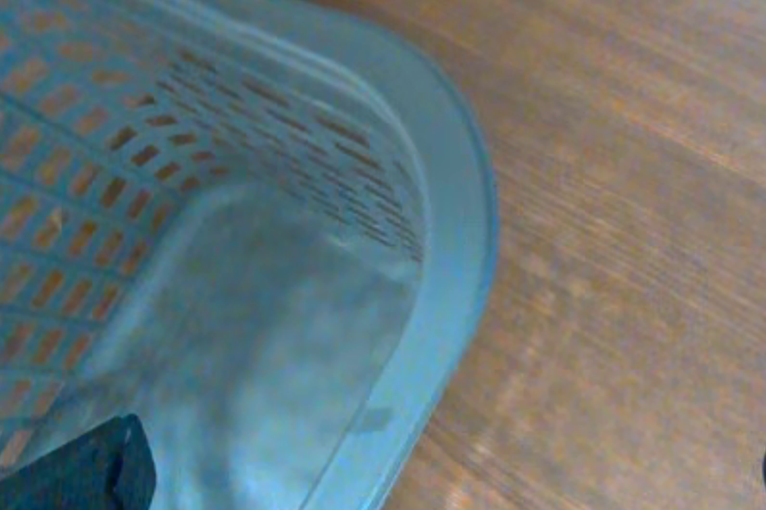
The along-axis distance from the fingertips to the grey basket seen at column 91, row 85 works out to 27.7 cm.
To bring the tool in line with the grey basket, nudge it left.
